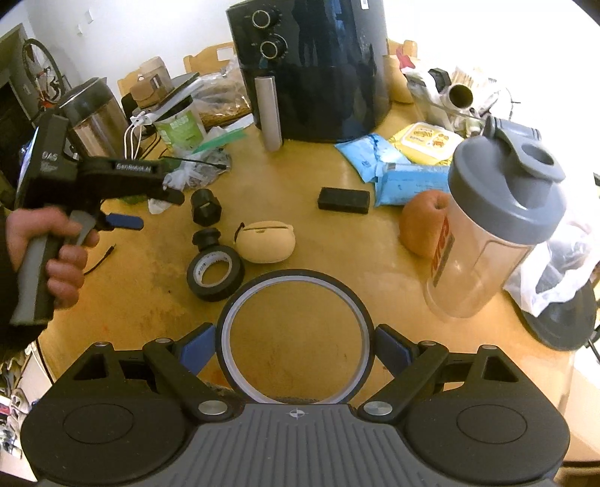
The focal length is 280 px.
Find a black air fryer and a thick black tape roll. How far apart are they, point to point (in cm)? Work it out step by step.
Black air fryer: pixel (311, 58), depth ≈ 34.2 cm
Thick black tape roll: pixel (215, 291), depth ≈ 31.5 cm
Gap in the image plane ≈ 35.9 cm
Depth gap = 34.2 − 31.5 = 2.7 cm
Total distance = √(gap in the image plane² + depth gap²) = √(35.9² + 2.7²) = 36.0 cm
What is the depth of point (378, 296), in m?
0.295
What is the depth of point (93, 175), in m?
0.184
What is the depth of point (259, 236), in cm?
31.6
